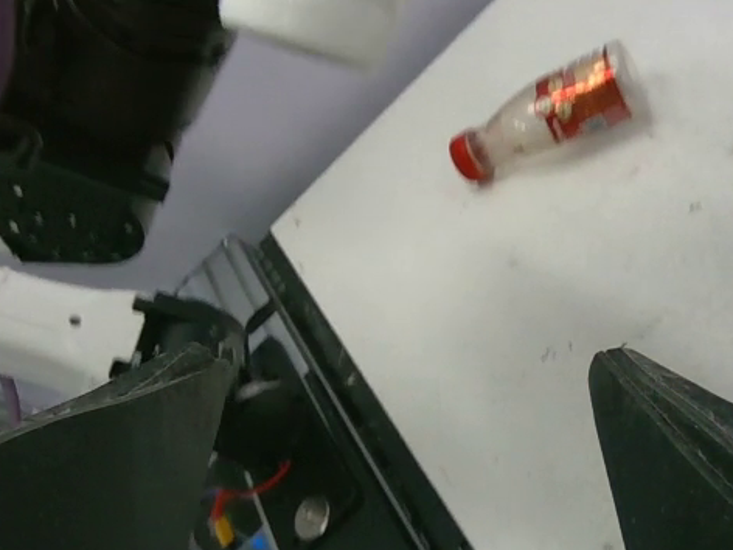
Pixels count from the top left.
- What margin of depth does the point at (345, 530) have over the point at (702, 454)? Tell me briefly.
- 35.0 cm.
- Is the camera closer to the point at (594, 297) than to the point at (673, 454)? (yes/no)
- no
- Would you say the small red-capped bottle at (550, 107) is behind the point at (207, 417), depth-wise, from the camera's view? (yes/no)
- yes
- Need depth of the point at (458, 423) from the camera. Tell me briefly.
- 43.4 cm or so.
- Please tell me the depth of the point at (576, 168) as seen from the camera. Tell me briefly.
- About 48.8 cm.
